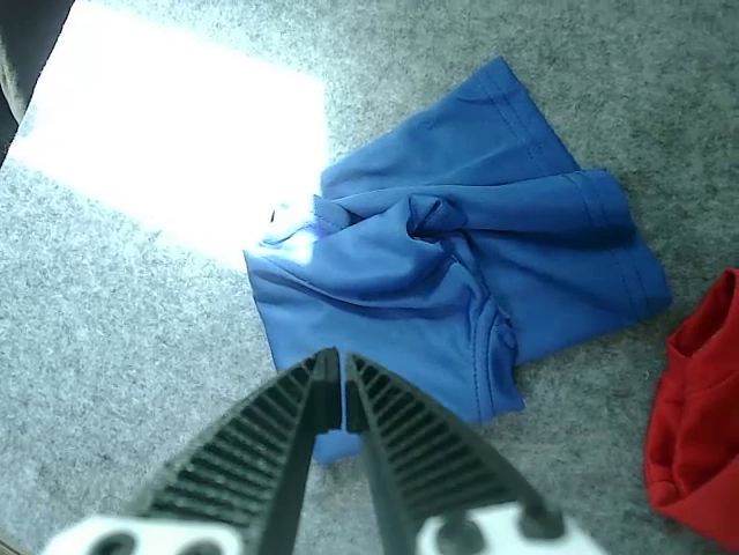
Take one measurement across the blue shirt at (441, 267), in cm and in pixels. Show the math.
Real size ≈ 15.6 cm
Endpoints: (362, 147), (514, 376)
Apparent size = √((514 - 362)² + (376 - 147)²) = 275 px
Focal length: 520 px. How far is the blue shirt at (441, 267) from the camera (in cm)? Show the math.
Depth = focal length × real size / apparent size = 520 × 15.6 / 275 = 29.5 cm
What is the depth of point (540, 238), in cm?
27.7
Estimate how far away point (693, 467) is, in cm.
24.6
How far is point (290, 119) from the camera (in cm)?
32.6
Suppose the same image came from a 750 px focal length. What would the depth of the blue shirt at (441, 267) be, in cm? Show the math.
Depth = focal length × real size / apparent size = 750 × 15.6 / 275 = 42.5 cm
